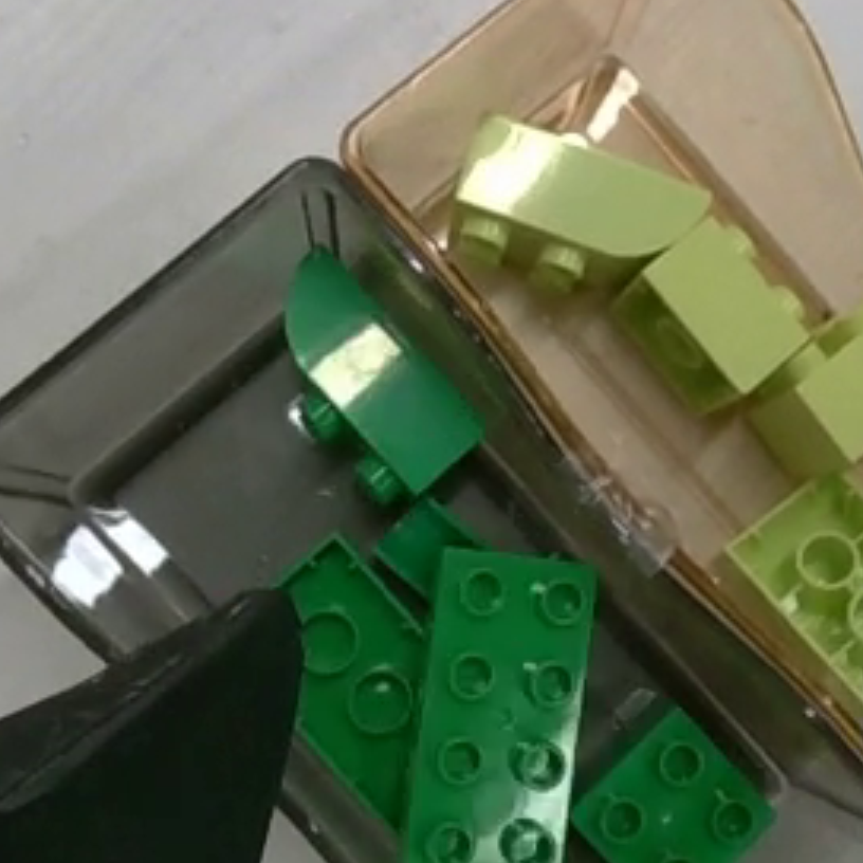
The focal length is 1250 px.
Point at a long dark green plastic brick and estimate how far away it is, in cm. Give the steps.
Pixel: (363, 639)
Edges: (343, 539), (378, 813)
Span in pixels = √((378 − 343)² + (813 − 539)²) = 276 px
True span ≈ 5.5 cm
Distance = focal length × true span / span in pixels = 1250 × 5.5 / 276 = 24.9 cm
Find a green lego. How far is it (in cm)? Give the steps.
Pixel: (509, 639)
Edges: (424, 711), (575, 730)
Span in pixels = √((575 − 424)² + (730 − 711)²) = 152 px
True span ≈ 2.9 cm
Distance = focal length × true span / span in pixels = 1250 × 2.9 / 152 = 23.8 cm
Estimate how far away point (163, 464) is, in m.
0.252
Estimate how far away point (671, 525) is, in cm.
27.2
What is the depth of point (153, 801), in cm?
10.7
